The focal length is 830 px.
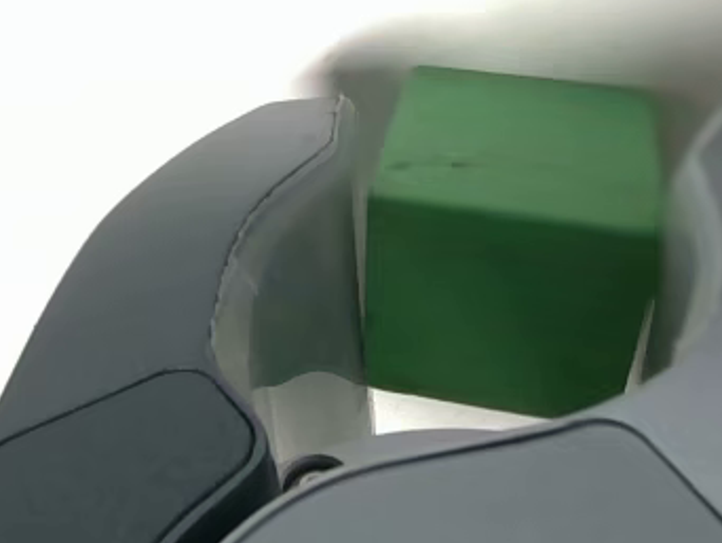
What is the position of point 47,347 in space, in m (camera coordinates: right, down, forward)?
(-0.030, 0.007, 0.080)

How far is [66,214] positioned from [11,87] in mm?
32

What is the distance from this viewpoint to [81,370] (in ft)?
0.25

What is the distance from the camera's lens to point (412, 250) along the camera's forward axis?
0.12m

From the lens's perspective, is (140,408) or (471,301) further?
(471,301)

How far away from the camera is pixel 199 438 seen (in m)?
0.07

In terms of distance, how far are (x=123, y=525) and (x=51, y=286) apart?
14.9 cm

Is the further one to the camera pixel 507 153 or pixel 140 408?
pixel 507 153

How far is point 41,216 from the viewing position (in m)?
0.19

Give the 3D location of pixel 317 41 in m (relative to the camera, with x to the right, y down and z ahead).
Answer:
(-0.008, -0.040, 0.141)

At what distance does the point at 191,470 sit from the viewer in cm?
6.8

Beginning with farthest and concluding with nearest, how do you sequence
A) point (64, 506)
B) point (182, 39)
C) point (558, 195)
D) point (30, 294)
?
point (30, 294) → point (182, 39) → point (558, 195) → point (64, 506)

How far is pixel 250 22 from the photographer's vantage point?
0.465ft

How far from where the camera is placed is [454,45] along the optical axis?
5.38 inches

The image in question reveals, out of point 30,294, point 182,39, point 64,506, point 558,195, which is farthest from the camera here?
point 30,294

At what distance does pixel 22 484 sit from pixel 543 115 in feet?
0.30

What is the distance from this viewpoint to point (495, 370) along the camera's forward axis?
0.13 metres

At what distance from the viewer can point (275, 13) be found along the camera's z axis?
0.14 meters

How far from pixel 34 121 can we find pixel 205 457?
12.2 centimetres

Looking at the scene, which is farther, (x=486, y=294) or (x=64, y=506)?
(x=486, y=294)

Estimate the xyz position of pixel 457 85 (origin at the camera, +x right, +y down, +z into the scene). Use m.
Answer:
(0.016, -0.031, 0.134)
